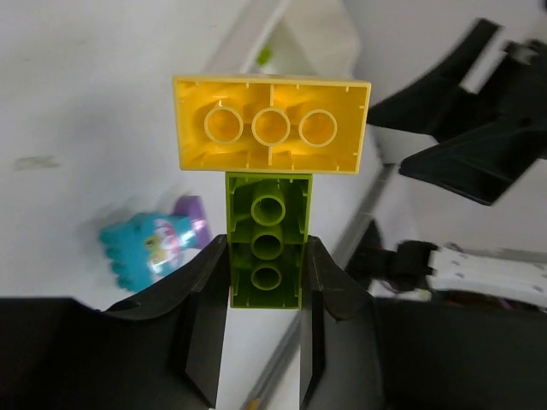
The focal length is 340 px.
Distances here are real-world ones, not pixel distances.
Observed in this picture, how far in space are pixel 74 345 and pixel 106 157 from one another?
321mm

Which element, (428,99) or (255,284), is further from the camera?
(428,99)

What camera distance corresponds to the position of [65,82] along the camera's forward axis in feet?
0.943

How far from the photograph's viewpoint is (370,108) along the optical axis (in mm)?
280

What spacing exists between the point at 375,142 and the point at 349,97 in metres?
0.720

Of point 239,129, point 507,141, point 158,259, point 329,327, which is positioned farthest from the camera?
point 158,259

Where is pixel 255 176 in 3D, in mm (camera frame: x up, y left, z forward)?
(12, 7, 123)

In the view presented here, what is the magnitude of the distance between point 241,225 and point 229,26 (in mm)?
381

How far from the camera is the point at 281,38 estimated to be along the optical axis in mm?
427

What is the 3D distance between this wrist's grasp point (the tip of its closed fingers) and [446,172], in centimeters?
15.6

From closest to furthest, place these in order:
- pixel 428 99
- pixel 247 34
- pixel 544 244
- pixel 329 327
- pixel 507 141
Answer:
pixel 329 327, pixel 507 141, pixel 428 99, pixel 247 34, pixel 544 244

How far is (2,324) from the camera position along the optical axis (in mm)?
34

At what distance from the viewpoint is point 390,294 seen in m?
0.784

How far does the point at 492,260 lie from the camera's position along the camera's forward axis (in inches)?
20.88

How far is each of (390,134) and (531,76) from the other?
1.812 ft

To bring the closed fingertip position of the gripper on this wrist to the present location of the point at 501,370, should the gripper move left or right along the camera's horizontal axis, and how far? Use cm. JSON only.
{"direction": "right", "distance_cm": 3.0}

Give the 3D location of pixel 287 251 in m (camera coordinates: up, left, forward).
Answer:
(-0.018, -0.006, 0.142)

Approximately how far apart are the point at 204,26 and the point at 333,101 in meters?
0.355

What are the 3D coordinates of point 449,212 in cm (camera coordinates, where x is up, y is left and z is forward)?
(-1.1, -44.8, 84.7)

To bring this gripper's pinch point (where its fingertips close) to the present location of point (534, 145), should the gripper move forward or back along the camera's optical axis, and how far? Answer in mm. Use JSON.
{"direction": "forward", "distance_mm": 72}

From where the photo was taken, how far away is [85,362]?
31 millimetres

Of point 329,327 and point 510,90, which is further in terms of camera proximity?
point 510,90

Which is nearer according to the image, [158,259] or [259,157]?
[259,157]

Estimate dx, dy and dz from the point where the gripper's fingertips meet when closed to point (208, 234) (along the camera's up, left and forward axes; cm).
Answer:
(-1.2, 6.5, 21.8)

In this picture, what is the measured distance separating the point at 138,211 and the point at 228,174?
0.816ft

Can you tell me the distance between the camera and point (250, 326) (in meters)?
0.043

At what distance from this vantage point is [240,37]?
0.392 m
